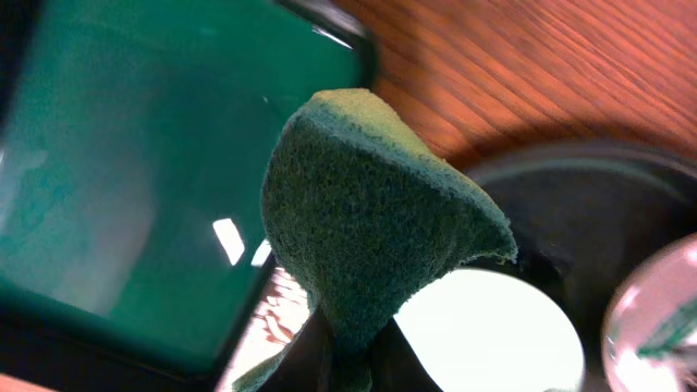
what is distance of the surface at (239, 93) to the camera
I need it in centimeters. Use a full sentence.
In camera coordinates, the surface at (239, 93) has a depth of 21.2 centimeters.

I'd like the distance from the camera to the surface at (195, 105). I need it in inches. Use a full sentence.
Relative to the camera, the surface at (195, 105) sits at a depth of 8.4 inches.

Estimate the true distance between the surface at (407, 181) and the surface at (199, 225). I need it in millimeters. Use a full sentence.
A straight line from the surface at (407, 181) to the surface at (199, 225) would be 192 millimeters long.

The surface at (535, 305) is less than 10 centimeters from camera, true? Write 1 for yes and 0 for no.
0

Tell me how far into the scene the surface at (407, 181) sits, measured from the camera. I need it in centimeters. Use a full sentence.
The surface at (407, 181) lies at roughly 7.8 centimeters from the camera.

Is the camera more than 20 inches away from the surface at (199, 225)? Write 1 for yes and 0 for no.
0

